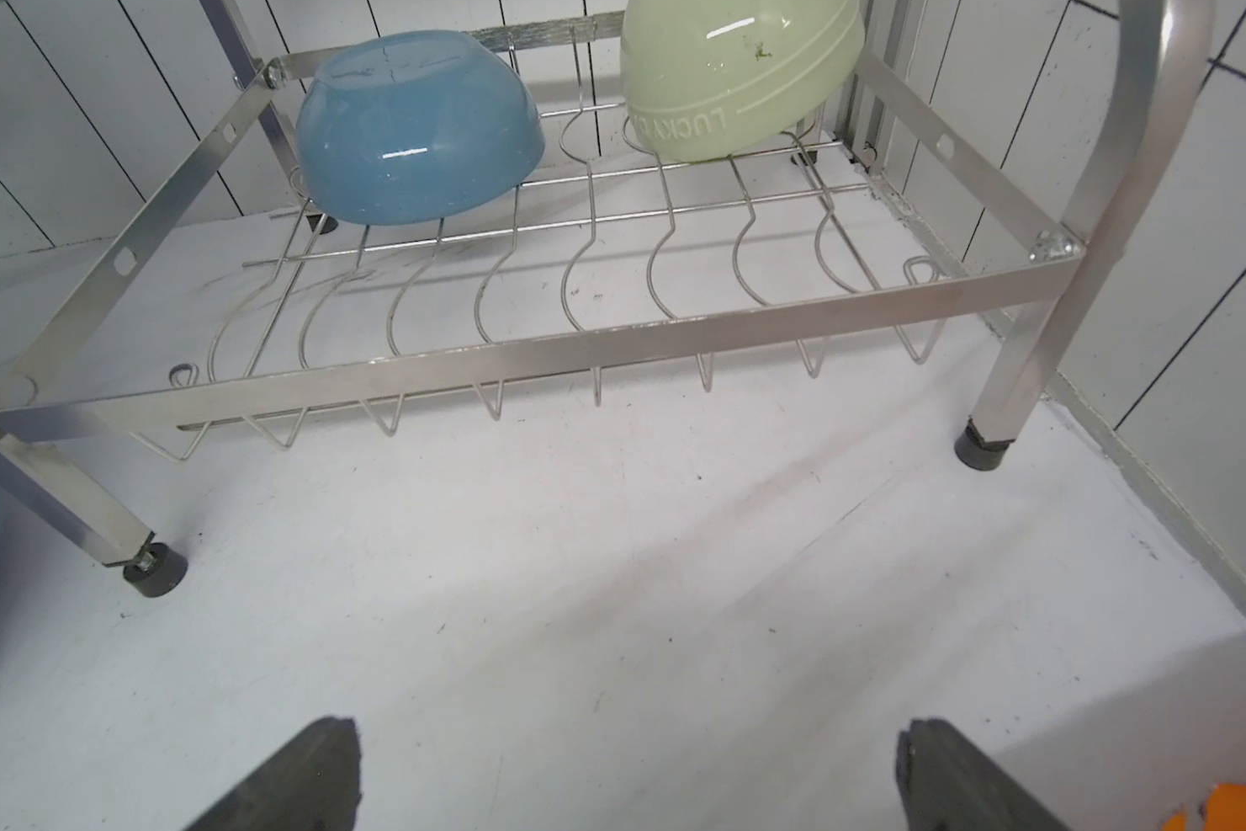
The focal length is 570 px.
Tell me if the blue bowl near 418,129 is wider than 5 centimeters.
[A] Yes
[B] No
[A] Yes
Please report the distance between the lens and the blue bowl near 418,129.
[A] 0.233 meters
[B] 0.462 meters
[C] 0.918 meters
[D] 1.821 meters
[A] 0.233 meters
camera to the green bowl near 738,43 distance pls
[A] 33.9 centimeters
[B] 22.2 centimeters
[B] 22.2 centimeters
